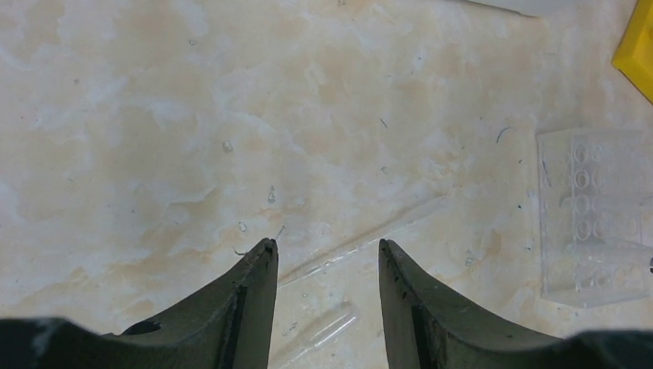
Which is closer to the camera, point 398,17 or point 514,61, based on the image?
point 398,17

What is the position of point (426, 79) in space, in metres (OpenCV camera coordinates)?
(0.071, -0.074, 0.293)

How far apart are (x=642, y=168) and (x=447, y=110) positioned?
222mm

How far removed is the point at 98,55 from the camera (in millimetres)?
218

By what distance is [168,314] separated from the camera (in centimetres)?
8.1

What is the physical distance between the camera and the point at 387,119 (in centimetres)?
28.0

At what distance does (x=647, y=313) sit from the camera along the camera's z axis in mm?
370

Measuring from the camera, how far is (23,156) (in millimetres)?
203

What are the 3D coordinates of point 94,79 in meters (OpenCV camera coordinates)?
(-0.122, -0.055, 0.217)

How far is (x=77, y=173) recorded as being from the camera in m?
0.211

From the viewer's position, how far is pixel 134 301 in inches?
8.56

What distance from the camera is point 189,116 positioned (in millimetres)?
233

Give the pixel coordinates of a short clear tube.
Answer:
(317, 336)

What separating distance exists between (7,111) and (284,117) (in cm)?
14.2

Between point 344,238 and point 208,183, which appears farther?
point 344,238

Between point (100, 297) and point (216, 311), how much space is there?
0.538 ft

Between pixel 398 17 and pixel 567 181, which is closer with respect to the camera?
pixel 398 17

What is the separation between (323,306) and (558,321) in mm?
207

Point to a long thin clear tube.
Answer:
(365, 240)
